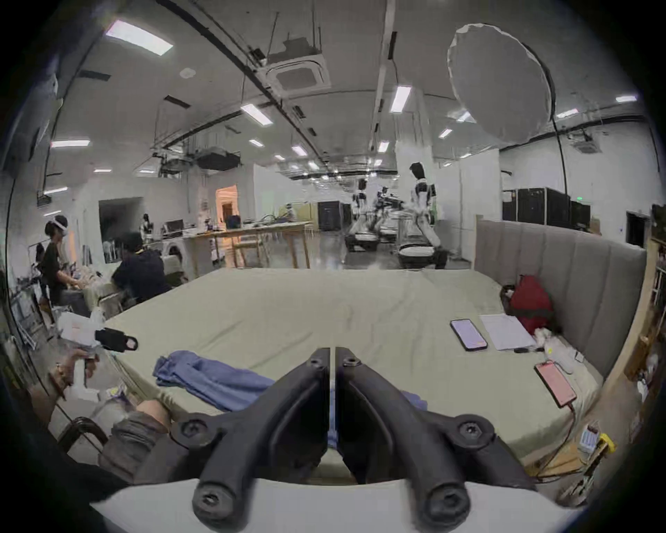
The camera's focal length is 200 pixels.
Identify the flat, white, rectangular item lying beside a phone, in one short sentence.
It is a sheet of paper.
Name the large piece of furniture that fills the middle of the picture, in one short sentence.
It is a bed with a pale green sheet.
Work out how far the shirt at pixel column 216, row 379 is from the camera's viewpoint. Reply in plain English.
I'd say 0.38 metres.
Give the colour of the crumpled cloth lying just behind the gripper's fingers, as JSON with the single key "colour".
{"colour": "blue"}
